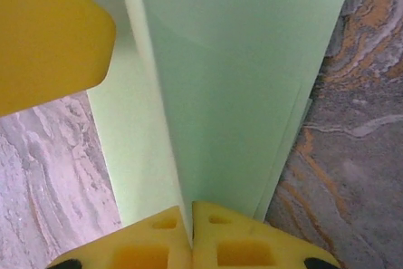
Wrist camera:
For the fingertips to be even with the paper at [243, 5], the arm must advance 2.2cm.
Relative to where the gripper currently aims, the paper at [243, 5] lies 1.3cm to the right and 5.2cm up.
